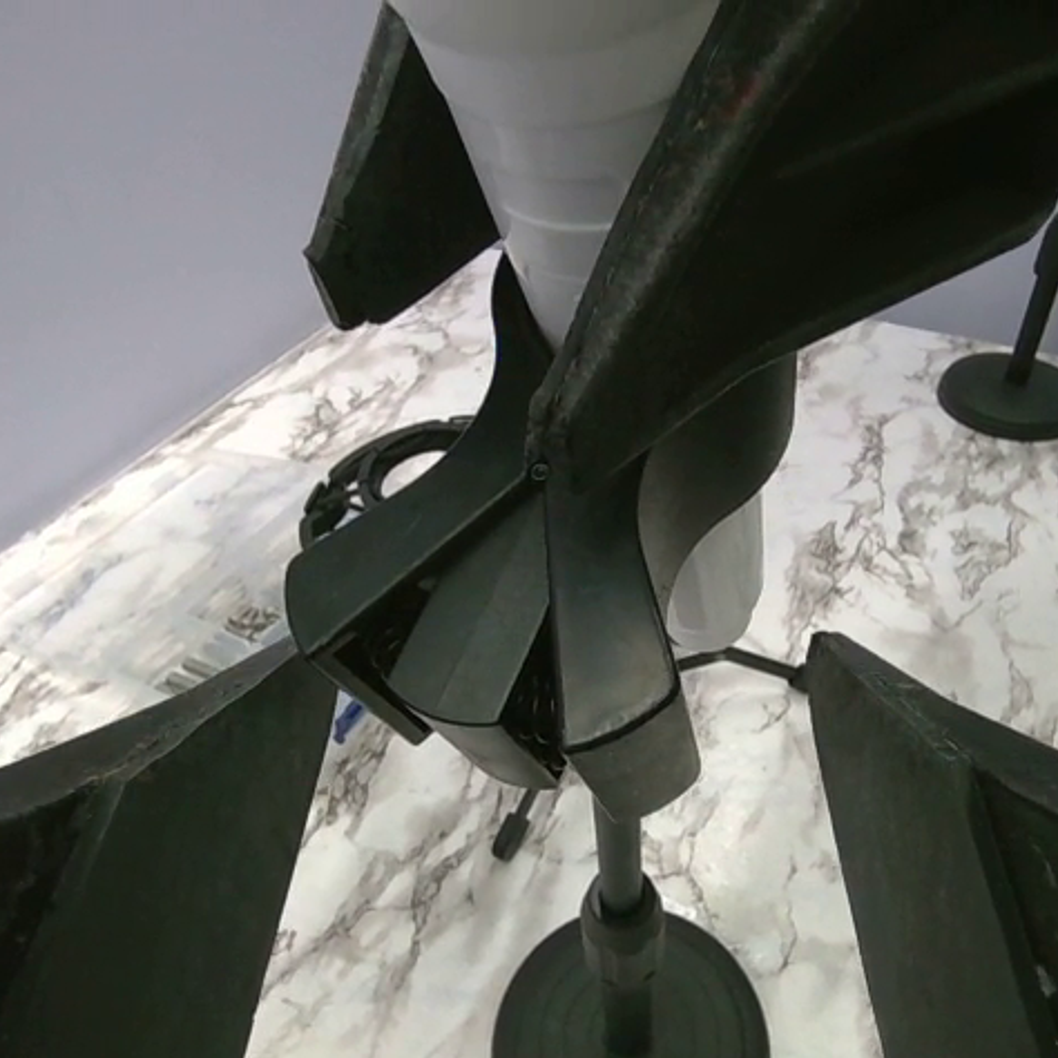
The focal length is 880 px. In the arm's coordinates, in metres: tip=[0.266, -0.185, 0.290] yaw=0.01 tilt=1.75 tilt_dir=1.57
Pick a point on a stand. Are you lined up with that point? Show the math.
Stand: pixel (672, 1021)
Going straight down, the gripper lands at: (569, 656)
Error right in the picture: about 0.018 m
Error up in the picture: about 0.045 m, ignoring height (the point only appears below the landing spot because of the viewpoint)
Picture right, in the arm's axes = (cos(yaw), sin(yaw)) = (cos(0.01), sin(0.01)) = (1.000, 0.010)
Picture up, in the arm's axes = (-sin(yaw), cos(yaw)) = (-0.010, 1.000)
Move = error right * picture right + error up * picture up = 0.018 * (1.000, 0.010) + 0.045 * (-0.010, 1.000) = (0.018, 0.045) m
New position = tip + move = (0.266, -0.185) + (0.018, 0.045) = (0.284, -0.140) m
Length of the move = sqrt(0.018^2 + 0.045^2) = 0.048 m
Lined up (within 0.02 m)? 0.048 >= 0.02, so no
